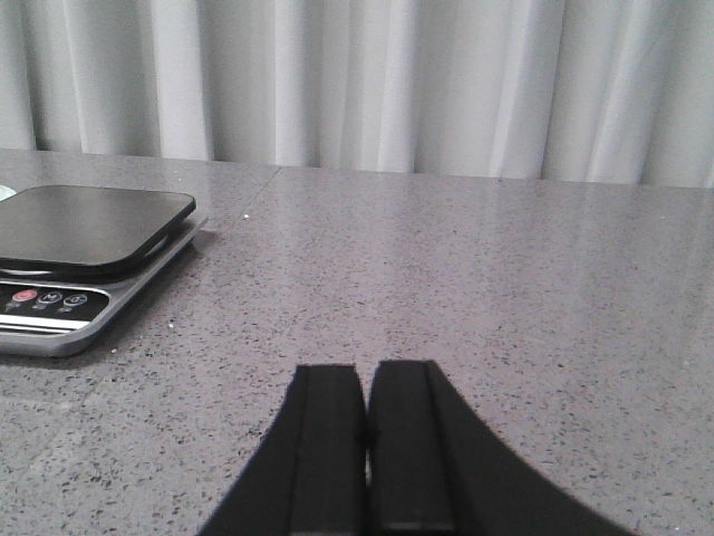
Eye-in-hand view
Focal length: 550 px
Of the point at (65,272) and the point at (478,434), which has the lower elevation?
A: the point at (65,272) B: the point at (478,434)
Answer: A: the point at (65,272)
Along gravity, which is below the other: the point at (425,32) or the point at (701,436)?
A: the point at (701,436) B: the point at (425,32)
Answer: A: the point at (701,436)
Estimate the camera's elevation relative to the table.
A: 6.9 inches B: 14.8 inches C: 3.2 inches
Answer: A: 6.9 inches
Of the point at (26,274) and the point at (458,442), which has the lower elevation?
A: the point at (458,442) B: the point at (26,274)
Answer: B: the point at (26,274)
